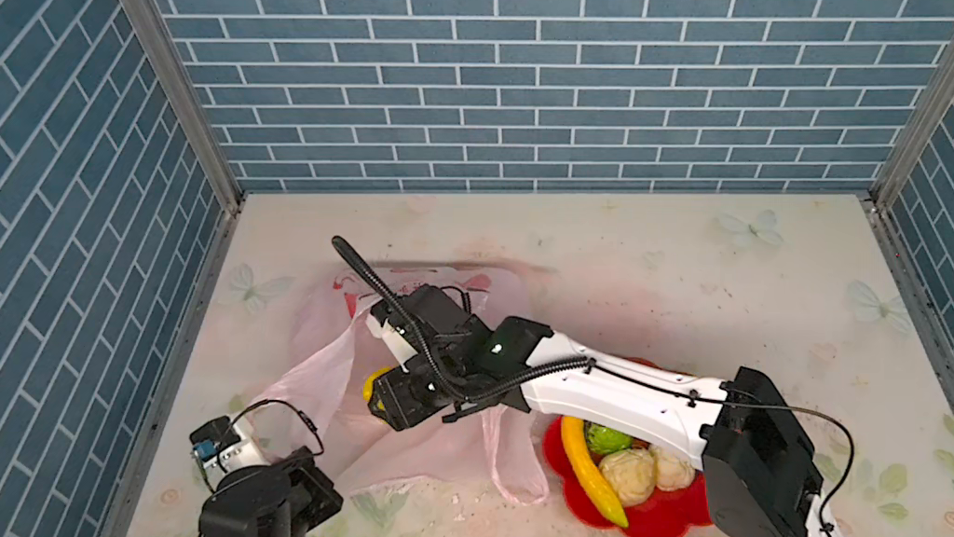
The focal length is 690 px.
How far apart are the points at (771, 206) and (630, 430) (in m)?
0.759
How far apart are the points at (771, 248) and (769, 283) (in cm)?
7.6
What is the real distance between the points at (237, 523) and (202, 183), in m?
0.824
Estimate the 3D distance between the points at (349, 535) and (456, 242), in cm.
49.0
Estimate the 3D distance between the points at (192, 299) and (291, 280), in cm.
18.1
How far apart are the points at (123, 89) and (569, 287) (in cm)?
70.5
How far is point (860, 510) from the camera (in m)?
0.883
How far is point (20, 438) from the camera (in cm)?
75.3
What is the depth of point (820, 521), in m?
0.585
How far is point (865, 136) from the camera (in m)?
1.180
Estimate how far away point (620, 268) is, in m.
1.144
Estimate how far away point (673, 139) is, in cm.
118.0
